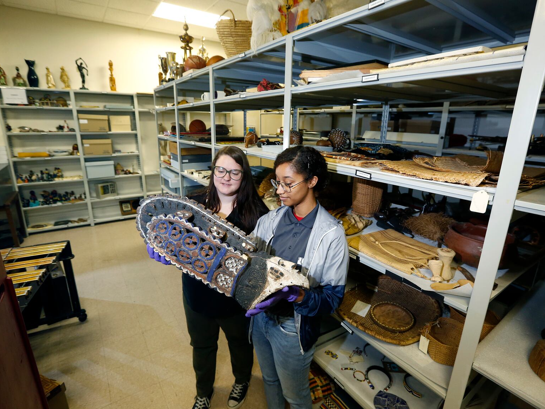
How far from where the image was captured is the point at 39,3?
3670mm

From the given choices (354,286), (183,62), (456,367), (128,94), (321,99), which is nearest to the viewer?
(456,367)

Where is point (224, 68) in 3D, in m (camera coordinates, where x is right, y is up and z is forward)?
(-0.43, 1.23, 2.47)

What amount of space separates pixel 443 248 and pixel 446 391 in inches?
22.4

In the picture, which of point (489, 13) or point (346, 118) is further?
point (346, 118)

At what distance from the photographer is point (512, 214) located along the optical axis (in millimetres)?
889

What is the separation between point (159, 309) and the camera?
2649mm

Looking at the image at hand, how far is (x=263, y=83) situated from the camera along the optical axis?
1.86 metres

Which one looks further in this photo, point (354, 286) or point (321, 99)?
point (321, 99)

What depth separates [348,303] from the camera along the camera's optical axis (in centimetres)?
166

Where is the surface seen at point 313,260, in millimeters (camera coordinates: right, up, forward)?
(175, -239, 1164)

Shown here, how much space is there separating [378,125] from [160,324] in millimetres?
3869

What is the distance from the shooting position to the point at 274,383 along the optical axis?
1.44 m

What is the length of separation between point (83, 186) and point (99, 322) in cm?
332

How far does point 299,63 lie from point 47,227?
478cm

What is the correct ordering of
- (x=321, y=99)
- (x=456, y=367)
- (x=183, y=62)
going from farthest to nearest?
(x=183, y=62), (x=321, y=99), (x=456, y=367)

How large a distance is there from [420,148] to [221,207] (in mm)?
2701

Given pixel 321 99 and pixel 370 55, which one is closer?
pixel 370 55

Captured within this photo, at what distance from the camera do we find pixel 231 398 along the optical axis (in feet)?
5.74

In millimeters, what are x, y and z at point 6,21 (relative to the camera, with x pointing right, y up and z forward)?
(-3768, 2588, 3830)

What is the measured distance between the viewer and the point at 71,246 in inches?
157

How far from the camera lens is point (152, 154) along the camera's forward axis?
5425 millimetres

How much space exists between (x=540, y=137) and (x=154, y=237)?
10.7ft
